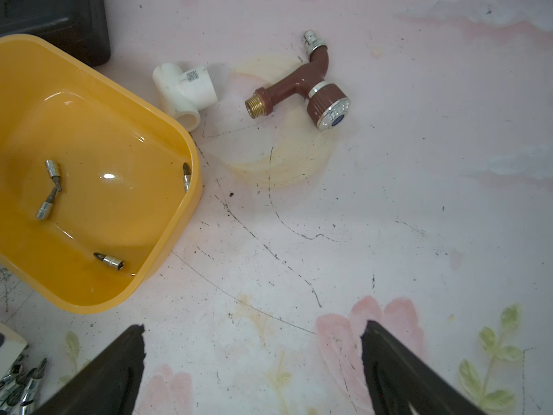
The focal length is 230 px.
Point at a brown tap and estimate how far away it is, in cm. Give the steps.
Location: (328, 104)
Edge pixels: (285, 77), (338, 123)
Size in the image = √((338 − 285)² + (123 − 77)²) = 70 px
True size ≈ 7.3 cm
Distance from the camera = focal length × true size / size in the image = 230 × 7.3 / 70 = 24.0 cm
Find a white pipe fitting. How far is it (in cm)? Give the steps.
Location: (188, 94)
Edge pixels: (161, 103), (212, 85)
Size in the image = √((212 − 161)² + (103 − 85)²) = 54 px
True size ≈ 5.6 cm
Distance from the camera = focal length × true size / size in the image = 230 × 5.6 / 54 = 23.9 cm
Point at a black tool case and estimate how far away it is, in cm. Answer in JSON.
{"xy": [52, 19], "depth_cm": 22.2}
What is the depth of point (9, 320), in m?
0.240
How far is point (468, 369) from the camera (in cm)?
21.9
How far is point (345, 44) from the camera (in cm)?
27.8
